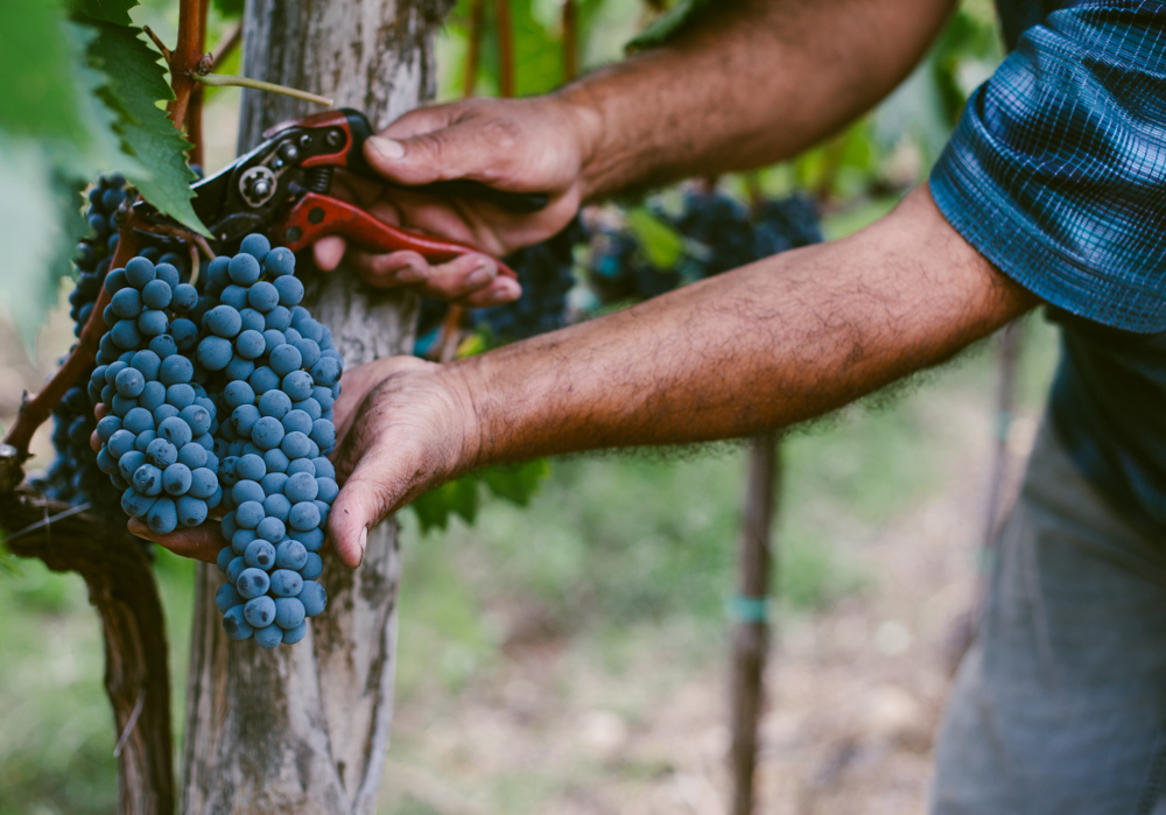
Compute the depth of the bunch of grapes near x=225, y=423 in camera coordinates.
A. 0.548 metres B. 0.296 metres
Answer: A. 0.548 metres
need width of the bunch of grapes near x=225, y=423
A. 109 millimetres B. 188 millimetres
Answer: A. 109 millimetres
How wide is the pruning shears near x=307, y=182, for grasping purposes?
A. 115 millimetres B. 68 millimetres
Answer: B. 68 millimetres
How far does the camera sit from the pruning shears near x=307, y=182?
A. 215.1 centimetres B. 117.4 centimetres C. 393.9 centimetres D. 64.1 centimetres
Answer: D. 64.1 centimetres
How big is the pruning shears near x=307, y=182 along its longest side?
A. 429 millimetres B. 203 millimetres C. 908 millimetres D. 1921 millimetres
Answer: B. 203 millimetres
